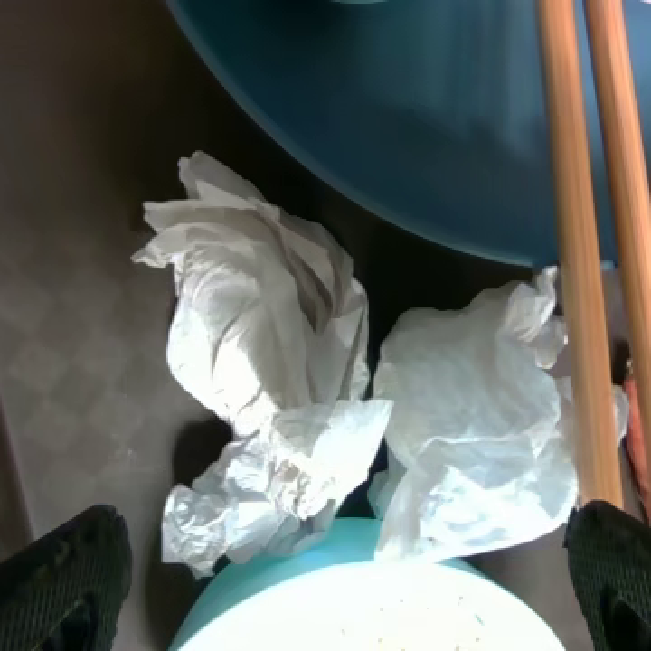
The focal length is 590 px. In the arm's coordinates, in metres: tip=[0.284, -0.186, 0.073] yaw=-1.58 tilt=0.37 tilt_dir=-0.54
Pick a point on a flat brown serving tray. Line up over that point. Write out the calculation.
Flat brown serving tray: pixel (33, 362)
Going straight down, the gripper lands at: (306, 448)
Error right in the image ≈ -0.070 m
Error up in the image ≈ 0.014 m
Image right, in the arm's axes = (cos(yaw), sin(yaw)) = (cos(-1.58), sin(-1.58)) = (-0.009, -1.000)
Image up, in the arm's axes = (-sin(yaw), cos(yaw)) = (1.000, -0.009)
Move = error right × image right + error up × image up = -0.070 × (-0.009, -1.000) + 0.014 × (1.000, -0.009) = (0.015, 0.070) m
New position = tip + move = (0.284, -0.186) + (0.015, 0.070) = (0.299, -0.116) m
Length of the move = √(0.015² + 0.070²) = 0.072 m
Already lined up (within 0.02 m)? 0.072 ≥ 0.02, so no
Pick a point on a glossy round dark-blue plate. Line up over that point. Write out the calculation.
Glossy round dark-blue plate: pixel (449, 125)
Going straight down, the gripper lands at: (306, 448)
Error right in the image ≈ 0.044 m
Error up in the image ≈ 0.079 m
Image right, in the arm's axes = (cos(yaw), sin(yaw)) = (cos(-1.58), sin(-1.58)) = (-0.009, -1.000)
Image up, in the arm's axes = (-sin(yaw), cos(yaw)) = (1.000, -0.009)
Move = error right × image right + error up × image up = 0.044 × (-0.009, -1.000) + 0.079 × (1.000, -0.009) = (0.079, -0.045) m
New position = tip + move = (0.284, -0.186) + (0.079, -0.045) = (0.363, -0.231) m
Length of the move = √(0.079² + (-0.045)²) = 0.091 m
Already lined up (within 0.02 m)? 0.091 ≥ 0.02, so no
